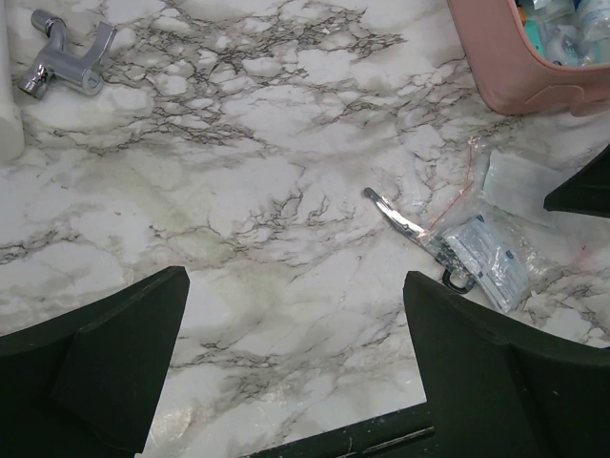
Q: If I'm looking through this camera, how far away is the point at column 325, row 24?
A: About 16.1 inches
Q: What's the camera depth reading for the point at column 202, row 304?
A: About 13.6 inches
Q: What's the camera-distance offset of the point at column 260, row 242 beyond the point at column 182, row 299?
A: About 8.5 inches
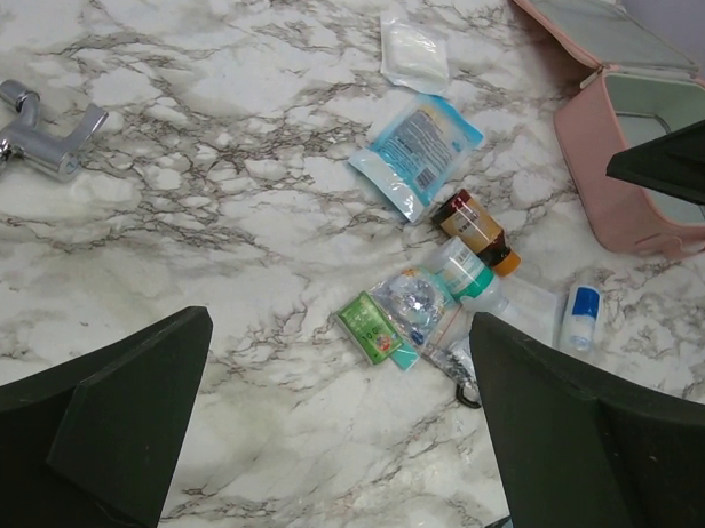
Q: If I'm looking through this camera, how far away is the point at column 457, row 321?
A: About 18.0 inches
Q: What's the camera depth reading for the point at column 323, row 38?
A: About 20.4 inches
